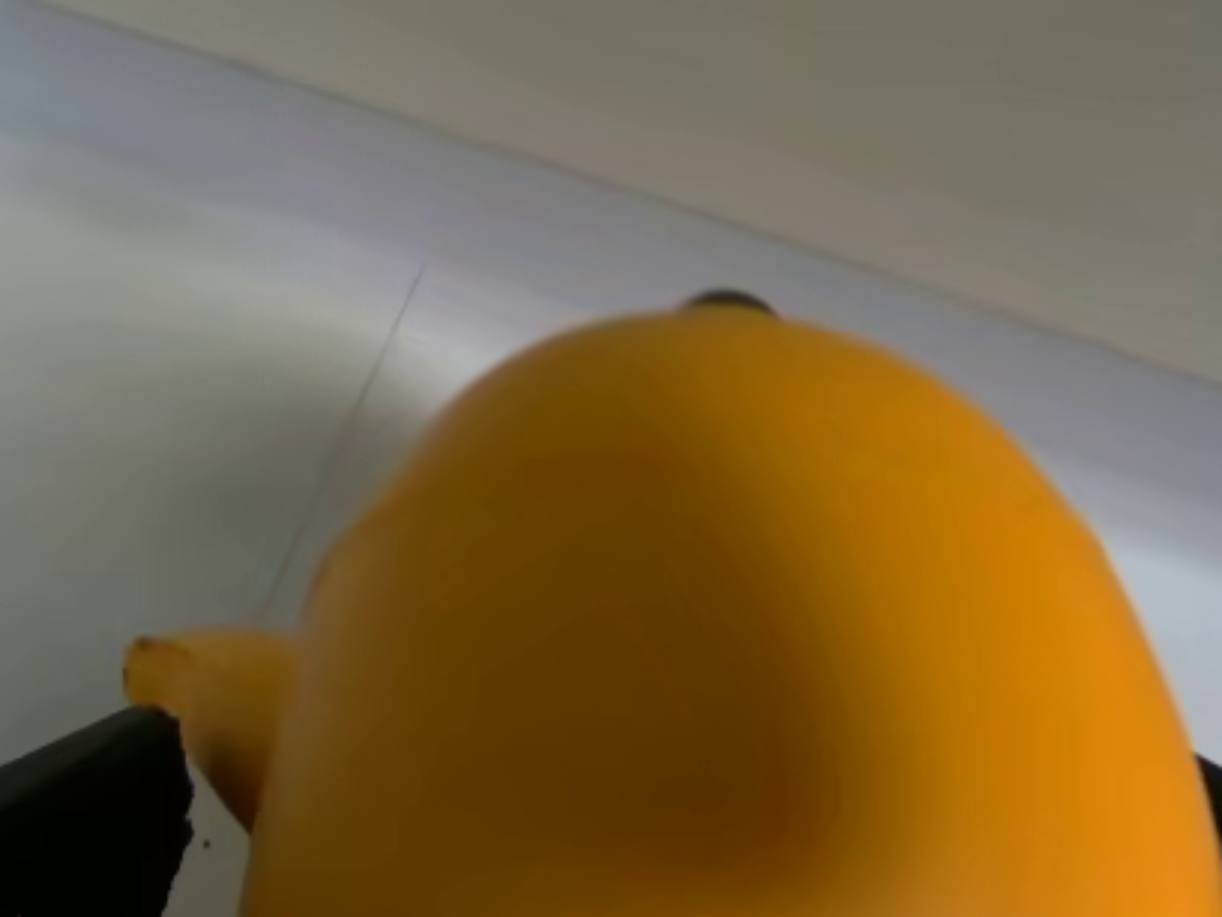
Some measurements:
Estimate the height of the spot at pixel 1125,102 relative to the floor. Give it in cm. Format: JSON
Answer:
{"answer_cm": 6.1}
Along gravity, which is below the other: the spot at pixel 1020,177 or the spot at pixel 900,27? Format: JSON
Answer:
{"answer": "spot at pixel 1020,177"}
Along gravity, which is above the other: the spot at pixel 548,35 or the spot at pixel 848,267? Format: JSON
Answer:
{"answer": "spot at pixel 548,35"}
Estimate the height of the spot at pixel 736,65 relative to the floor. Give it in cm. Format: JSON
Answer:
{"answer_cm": 4.2}
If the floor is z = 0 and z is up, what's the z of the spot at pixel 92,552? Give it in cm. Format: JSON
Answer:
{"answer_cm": 0.0}
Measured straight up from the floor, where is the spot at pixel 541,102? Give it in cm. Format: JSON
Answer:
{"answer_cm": 1.7}
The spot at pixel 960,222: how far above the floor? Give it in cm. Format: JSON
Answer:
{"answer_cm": 2.1}
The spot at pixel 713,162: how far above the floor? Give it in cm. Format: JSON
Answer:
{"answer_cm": 1.5}
